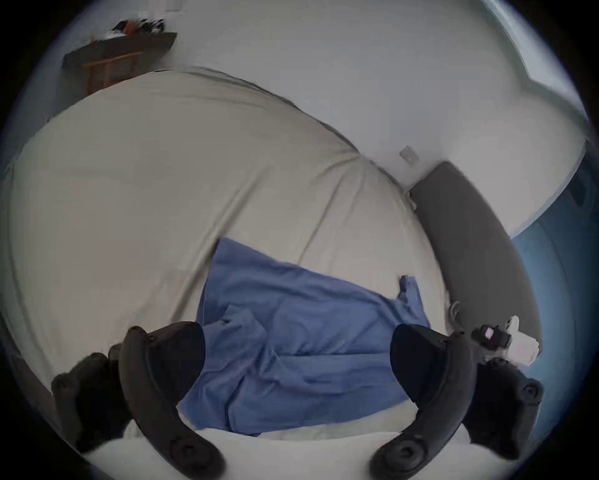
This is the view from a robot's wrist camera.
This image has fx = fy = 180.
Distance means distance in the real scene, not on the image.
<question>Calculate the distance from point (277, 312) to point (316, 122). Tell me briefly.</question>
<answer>Straight line: 1.240 m.</answer>
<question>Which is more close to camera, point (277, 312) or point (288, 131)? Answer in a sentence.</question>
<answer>It looks like point (277, 312) is nearer.</answer>
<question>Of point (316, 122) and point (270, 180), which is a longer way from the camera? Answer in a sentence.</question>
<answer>It would be point (316, 122).</answer>
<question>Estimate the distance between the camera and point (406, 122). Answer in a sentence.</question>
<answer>Point (406, 122) sits about 0.952 m away.</answer>
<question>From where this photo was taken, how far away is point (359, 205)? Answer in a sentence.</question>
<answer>The depth is 0.678 m.</answer>
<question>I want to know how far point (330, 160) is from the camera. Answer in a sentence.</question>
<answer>It's roughly 0.775 m from the lens.</answer>
